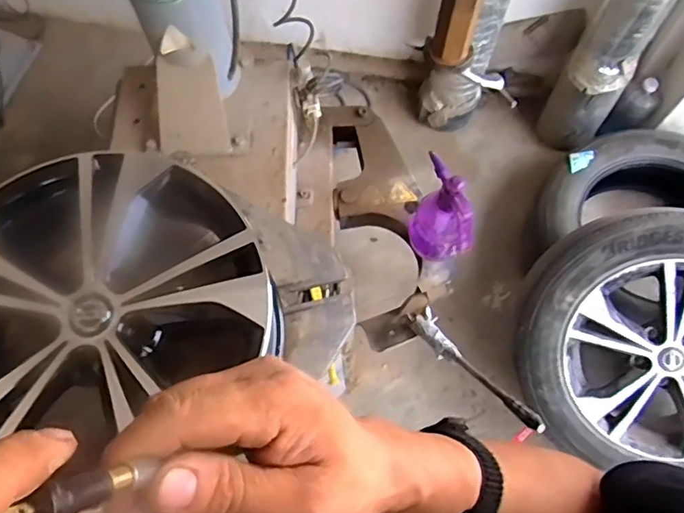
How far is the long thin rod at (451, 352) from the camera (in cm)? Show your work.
Opposite edges: (418, 312), (539, 433)
Real size ≈ 31.4 cm
Apparent size = √((539 − 418)² + (433 − 312)²) = 171 px
Focal length ≈ 540 px
Depth = focal length × real size / apparent size = 540 × 31.4 / 171 = 99.2 cm
